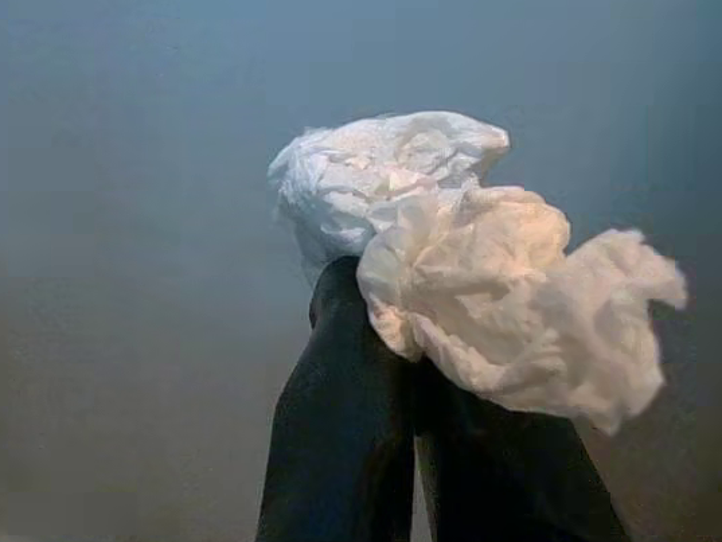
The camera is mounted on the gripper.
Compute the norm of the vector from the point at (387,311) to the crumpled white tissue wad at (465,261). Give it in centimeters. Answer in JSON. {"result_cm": 1.2}
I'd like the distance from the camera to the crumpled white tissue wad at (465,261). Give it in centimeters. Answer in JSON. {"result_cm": 6.6}
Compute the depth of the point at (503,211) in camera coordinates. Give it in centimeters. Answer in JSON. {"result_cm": 7.0}
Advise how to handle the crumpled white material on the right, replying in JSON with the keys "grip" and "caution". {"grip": "pinch a thick fold gently between the fingers", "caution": "it looks thin and may tear, so avoid pulling hard"}
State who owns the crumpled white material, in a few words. Can't tell from the photo.
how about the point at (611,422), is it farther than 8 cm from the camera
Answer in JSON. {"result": false}
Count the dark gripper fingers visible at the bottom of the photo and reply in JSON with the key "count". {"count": 2}
